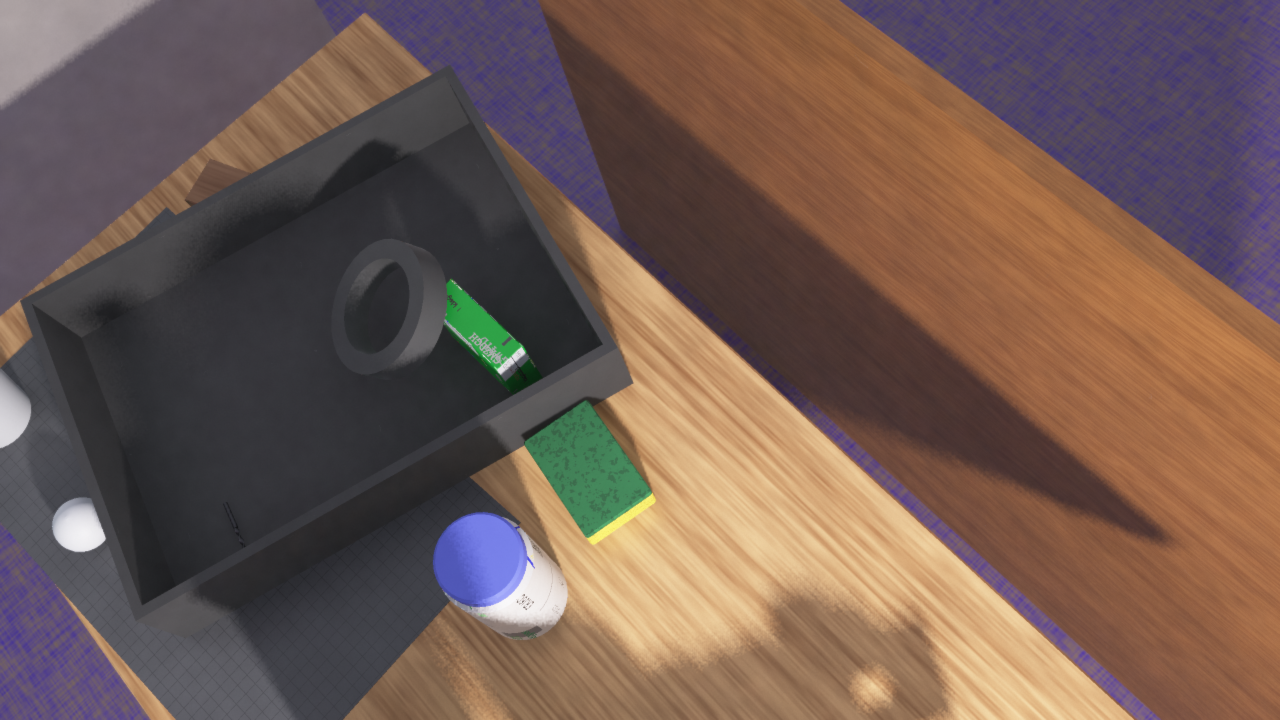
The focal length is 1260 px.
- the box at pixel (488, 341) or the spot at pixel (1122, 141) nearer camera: the box at pixel (488, 341)
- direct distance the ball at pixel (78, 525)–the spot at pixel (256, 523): 13.5 cm
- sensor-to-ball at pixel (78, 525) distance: 98.2 cm
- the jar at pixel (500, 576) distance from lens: 81.6 cm
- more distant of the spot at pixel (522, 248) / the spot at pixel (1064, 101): the spot at pixel (1064, 101)
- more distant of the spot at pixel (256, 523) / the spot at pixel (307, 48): the spot at pixel (307, 48)
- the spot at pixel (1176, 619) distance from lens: 120.5 cm
